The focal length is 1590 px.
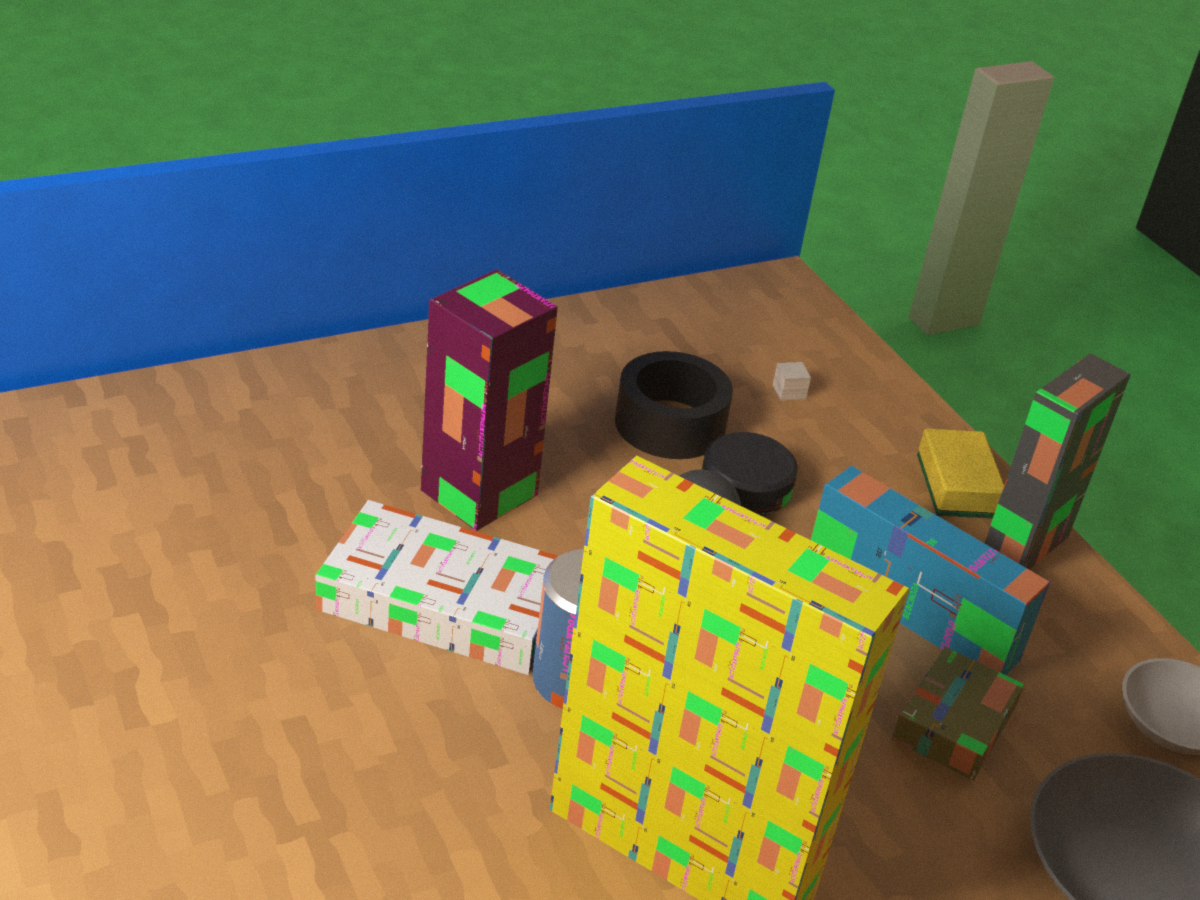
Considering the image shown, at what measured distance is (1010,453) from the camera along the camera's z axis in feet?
8.609

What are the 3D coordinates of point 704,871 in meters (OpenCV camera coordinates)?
(0.071, 0.284, 1.071)

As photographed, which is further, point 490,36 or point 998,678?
point 490,36

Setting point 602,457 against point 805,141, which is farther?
point 805,141

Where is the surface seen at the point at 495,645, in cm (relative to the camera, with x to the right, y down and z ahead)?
(-8.1, 15.1, 123.0)

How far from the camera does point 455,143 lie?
1513mm

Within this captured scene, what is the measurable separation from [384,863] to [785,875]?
27.4 cm

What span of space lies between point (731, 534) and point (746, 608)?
1.78 inches

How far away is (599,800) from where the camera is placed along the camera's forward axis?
1098mm

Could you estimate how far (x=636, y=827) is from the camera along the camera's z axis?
3.575 feet

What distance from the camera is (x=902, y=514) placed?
1300mm

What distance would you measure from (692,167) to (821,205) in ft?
5.304

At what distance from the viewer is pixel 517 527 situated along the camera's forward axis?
4.510 ft

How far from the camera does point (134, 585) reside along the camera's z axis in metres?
1.271

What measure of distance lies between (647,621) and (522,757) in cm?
24.3

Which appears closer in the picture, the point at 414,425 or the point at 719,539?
the point at 719,539

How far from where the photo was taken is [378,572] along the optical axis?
125.5cm

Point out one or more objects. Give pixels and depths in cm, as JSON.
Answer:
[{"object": "box", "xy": [958, 712], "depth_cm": 121.6}]
